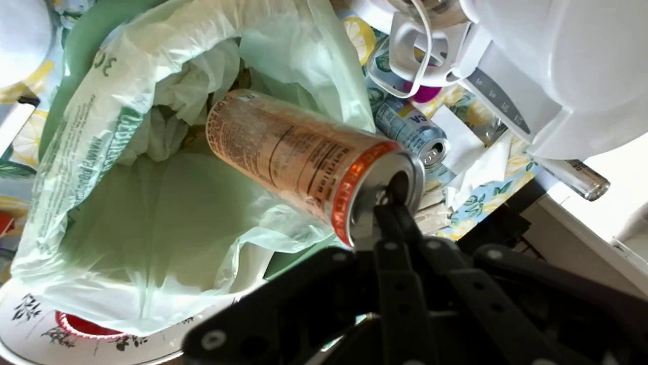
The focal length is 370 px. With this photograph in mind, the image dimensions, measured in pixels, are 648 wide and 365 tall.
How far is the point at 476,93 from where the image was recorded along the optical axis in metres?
0.36

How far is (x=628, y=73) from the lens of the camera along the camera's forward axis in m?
0.25

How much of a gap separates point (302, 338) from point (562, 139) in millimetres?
273

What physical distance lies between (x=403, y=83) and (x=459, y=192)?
0.35 m

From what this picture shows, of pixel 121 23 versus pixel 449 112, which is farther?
pixel 449 112

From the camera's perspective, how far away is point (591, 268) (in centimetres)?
243.3

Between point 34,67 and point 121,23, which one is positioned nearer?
point 121,23

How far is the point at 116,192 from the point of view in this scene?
355 mm

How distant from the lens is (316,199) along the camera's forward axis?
0.567 ft

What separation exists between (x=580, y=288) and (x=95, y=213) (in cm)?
34.0

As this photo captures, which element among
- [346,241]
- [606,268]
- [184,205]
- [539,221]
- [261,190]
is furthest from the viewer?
[539,221]

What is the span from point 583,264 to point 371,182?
2.90 metres

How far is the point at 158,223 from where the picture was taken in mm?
362

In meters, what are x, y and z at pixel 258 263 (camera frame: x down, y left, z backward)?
(0.074, 0.065, -0.353)

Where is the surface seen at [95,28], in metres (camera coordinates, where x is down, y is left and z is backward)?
(-0.127, 0.186, -0.299)

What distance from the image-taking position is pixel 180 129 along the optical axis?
448mm

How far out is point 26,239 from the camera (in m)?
0.25

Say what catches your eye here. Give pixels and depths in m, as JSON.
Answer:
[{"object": "brown can", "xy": [293, 152], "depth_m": 0.186}, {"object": "green liner", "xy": [167, 203], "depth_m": 0.386}]
